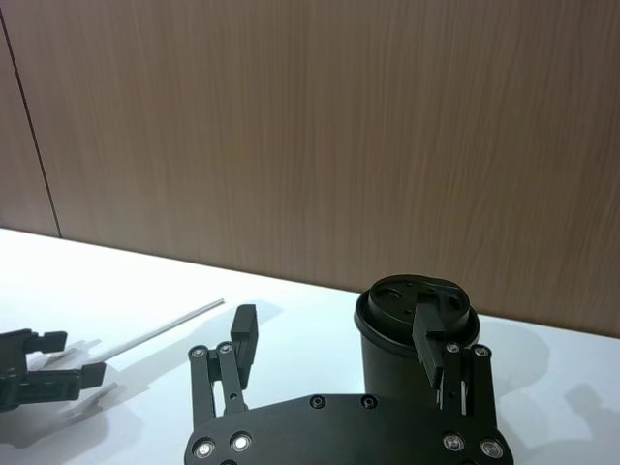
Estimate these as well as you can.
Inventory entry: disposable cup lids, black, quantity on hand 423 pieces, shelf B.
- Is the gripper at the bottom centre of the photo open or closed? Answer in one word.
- Open
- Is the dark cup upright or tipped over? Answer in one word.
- Upright
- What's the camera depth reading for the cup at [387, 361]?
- About 258mm
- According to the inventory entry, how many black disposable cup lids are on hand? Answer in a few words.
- 423 pieces
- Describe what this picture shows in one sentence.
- A black robot gripper is in front of a dark lidded cup on a white surface, with a second gripper near a thin white stick on the left and a wood-grain panel behind.
